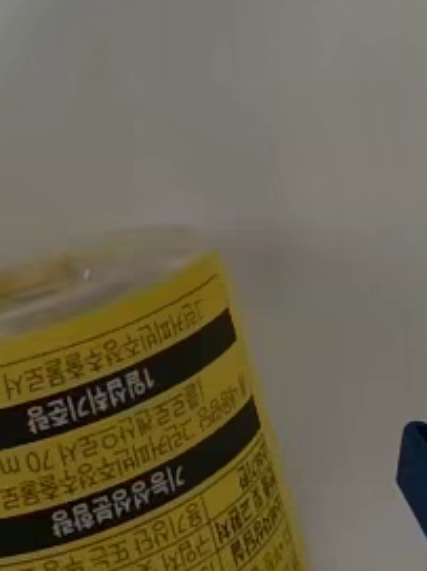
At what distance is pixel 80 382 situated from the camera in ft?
0.340

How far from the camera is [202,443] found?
114 mm

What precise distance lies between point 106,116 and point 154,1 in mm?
23

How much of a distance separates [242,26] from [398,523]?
4.10 inches

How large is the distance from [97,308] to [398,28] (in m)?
0.091

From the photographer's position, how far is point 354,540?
0.177 m

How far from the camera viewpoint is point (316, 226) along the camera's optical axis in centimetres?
16.5

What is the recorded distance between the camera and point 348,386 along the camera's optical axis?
0.171 metres

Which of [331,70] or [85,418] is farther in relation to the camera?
[331,70]

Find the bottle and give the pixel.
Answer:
(120,555)

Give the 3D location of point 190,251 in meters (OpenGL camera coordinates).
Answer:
(-0.005, 0.007, -0.160)

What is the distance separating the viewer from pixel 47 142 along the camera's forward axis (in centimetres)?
15.2

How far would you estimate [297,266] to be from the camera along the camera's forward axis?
0.165 meters

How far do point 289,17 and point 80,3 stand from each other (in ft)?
0.130

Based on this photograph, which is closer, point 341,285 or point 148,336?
point 148,336

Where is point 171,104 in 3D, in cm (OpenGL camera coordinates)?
(-0.8, 3.4, -15.6)

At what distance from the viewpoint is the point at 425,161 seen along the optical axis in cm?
16.6
